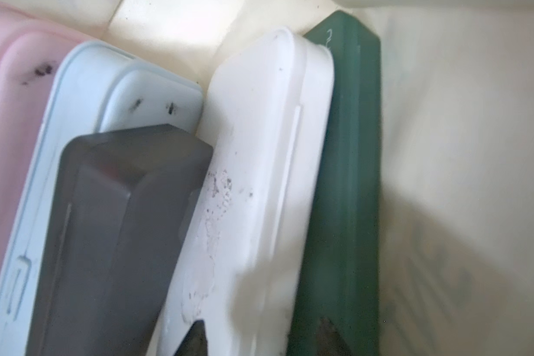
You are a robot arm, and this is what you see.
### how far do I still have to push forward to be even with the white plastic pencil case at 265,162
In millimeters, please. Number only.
43

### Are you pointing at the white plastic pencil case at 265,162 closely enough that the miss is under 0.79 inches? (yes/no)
No.

